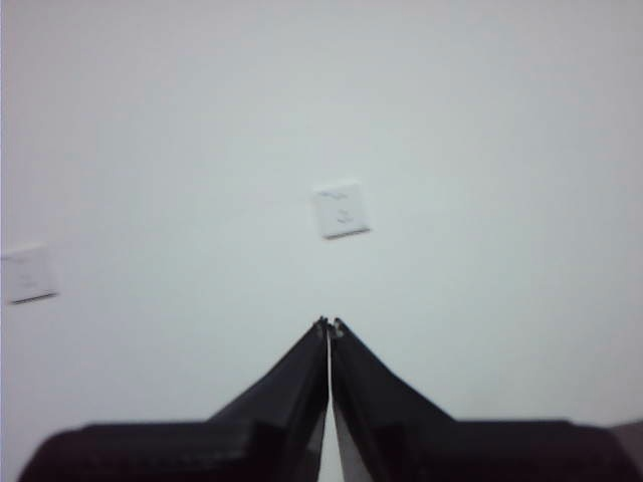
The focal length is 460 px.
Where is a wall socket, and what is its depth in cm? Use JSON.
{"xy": [342, 210], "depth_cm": 81.1}
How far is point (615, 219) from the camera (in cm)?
84.5
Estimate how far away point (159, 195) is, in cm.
79.4
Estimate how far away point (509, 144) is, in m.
0.839
